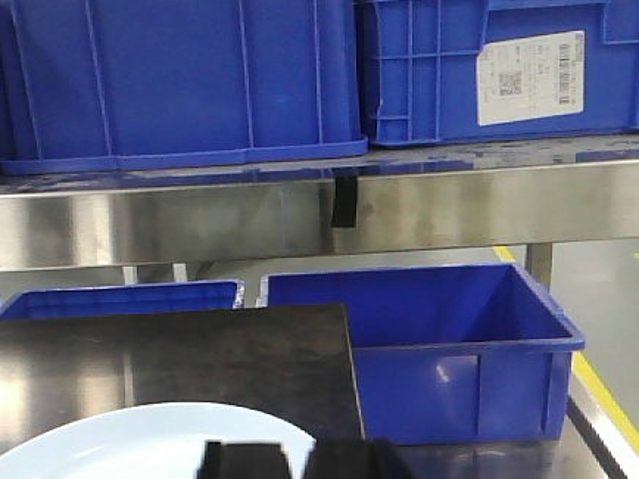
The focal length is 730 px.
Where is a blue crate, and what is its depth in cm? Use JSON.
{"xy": [461, 347], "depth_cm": 106.5}
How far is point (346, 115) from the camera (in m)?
0.673
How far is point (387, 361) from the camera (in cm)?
108.3
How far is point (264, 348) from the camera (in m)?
0.508
